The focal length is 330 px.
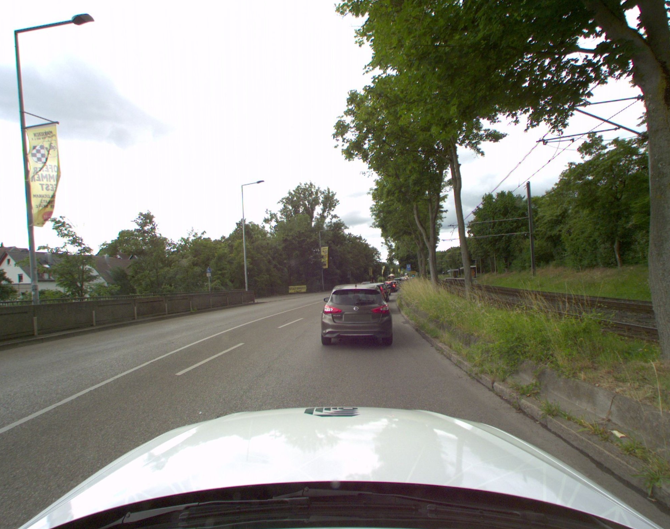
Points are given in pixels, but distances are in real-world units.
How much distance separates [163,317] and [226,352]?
29.3ft

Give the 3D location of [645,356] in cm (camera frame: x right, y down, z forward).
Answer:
(385, 114, 411)

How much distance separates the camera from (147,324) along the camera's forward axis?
12772 mm

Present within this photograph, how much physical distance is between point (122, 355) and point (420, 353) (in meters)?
6.64

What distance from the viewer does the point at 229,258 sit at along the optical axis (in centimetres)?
4013

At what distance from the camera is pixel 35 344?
28.2 feet

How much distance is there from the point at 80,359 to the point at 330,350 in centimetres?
535

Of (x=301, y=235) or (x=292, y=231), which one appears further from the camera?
(x=292, y=231)

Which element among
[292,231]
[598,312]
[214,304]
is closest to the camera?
[598,312]

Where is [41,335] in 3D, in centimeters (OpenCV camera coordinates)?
(-861, 205, 920)

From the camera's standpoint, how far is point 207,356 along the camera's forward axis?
22.3ft

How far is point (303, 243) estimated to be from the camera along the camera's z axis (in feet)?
173

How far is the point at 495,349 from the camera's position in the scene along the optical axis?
5047 mm

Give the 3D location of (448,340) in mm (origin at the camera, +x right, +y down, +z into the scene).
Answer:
(2454, 1628, 7070)

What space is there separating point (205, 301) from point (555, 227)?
34488mm

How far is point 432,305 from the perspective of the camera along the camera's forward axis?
34.4 ft

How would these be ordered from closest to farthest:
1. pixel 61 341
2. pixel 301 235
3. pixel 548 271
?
pixel 61 341 → pixel 548 271 → pixel 301 235

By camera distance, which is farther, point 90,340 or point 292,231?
point 292,231

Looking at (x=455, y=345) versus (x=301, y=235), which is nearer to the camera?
(x=455, y=345)

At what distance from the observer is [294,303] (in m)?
24.6

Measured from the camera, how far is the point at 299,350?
7.41 m

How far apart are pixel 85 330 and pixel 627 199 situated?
30.6 meters

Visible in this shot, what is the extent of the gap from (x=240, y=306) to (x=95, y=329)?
11858 mm
